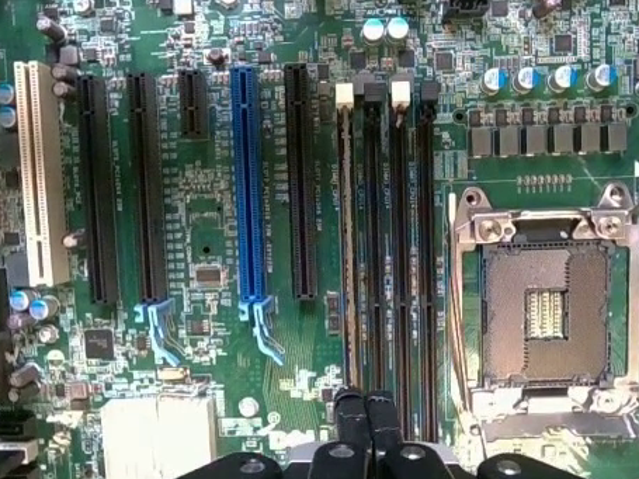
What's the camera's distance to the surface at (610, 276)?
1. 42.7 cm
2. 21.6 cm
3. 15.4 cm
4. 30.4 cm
2
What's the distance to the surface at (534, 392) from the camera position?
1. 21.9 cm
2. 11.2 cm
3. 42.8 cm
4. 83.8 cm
1
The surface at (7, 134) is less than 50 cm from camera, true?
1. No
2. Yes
2
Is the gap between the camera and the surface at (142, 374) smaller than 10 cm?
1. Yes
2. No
2
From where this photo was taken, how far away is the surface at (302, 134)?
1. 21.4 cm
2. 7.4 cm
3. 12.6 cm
1
